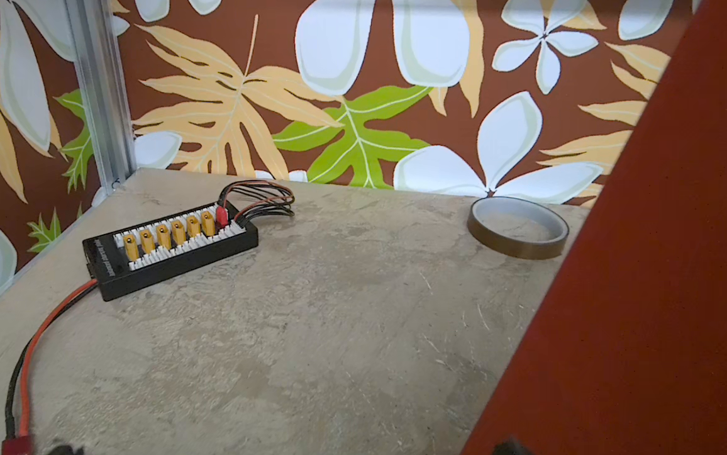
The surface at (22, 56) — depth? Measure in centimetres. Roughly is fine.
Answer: 36 centimetres
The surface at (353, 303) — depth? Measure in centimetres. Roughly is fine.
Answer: 33 centimetres
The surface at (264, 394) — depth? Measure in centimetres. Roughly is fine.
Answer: 25 centimetres
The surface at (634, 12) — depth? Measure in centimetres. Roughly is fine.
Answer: 46 centimetres
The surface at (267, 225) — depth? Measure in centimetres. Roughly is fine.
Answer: 41 centimetres
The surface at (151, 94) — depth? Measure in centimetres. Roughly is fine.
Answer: 49 centimetres
